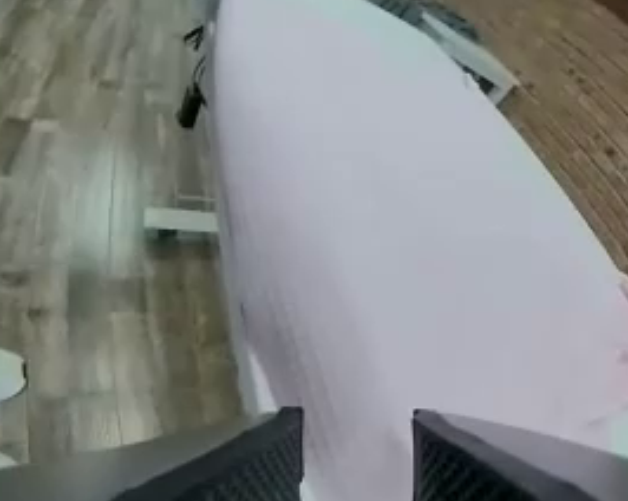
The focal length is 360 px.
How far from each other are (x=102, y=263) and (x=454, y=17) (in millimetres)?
1800

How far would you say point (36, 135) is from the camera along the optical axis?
3.312 ft

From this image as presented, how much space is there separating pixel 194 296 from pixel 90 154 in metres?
0.61

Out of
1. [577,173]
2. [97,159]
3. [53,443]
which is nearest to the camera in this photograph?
[53,443]

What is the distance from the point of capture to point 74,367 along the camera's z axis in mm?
747

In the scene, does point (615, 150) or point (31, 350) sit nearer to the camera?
point (31, 350)

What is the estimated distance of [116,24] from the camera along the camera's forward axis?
154.0 centimetres

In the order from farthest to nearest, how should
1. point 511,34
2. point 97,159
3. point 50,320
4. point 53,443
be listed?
point 511,34 > point 97,159 > point 50,320 > point 53,443

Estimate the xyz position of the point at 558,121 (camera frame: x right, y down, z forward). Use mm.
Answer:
(1107, -590, 1348)

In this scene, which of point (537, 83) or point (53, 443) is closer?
point (53, 443)

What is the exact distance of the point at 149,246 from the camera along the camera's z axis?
1.01 metres

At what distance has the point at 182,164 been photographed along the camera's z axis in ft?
4.10

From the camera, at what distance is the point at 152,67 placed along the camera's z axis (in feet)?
4.83

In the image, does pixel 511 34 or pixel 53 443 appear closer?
pixel 53 443

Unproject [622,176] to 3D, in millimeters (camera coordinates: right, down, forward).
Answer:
(1244, -300, 1123)

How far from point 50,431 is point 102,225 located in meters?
0.57

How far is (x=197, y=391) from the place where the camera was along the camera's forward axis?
0.86 m

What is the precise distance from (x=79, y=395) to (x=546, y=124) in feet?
6.50

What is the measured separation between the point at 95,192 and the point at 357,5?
91.2 cm

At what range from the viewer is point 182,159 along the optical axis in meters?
1.26

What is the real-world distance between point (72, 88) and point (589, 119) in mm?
2136

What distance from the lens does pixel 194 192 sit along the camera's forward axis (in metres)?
1.21

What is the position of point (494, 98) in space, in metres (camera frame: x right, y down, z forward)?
(0.890, -0.763, 1.549)
